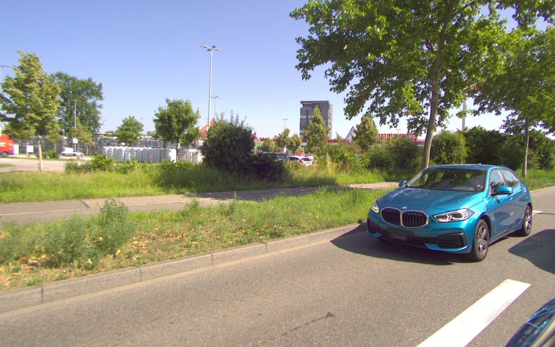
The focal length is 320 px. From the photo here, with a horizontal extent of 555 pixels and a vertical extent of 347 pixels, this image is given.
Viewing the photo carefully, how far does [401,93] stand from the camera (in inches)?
386

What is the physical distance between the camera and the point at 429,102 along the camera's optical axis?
48.5 feet

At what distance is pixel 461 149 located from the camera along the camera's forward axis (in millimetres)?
29182

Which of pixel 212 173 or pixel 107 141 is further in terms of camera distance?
pixel 107 141

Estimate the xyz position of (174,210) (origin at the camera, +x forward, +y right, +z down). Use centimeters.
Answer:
(839, -266, 93)

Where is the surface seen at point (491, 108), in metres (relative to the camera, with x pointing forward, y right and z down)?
(24.04, 16.05, -4.68)

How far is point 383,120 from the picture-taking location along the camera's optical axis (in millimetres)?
16589

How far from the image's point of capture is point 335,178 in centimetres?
1892

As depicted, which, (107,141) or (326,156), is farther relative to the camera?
(107,141)

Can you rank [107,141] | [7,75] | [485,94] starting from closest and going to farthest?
[7,75], [485,94], [107,141]

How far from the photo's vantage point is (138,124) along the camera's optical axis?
5864cm

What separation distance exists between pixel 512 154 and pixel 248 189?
40.9 m

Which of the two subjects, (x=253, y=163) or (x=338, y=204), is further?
(x=253, y=163)

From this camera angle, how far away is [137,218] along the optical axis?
24.5 feet

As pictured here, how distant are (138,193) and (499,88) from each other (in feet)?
74.5

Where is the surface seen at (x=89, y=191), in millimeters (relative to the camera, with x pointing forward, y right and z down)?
(10833, -6318, 572)

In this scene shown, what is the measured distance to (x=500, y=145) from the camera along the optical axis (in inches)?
1348

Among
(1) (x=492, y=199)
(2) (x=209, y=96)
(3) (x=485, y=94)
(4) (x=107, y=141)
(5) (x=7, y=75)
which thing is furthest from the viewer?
(4) (x=107, y=141)

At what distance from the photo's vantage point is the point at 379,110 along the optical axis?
14.6 meters

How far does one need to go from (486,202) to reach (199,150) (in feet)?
45.5

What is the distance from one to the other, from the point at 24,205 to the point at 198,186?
6065 mm

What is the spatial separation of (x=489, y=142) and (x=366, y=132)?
42.9ft

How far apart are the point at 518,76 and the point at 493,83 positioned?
195cm
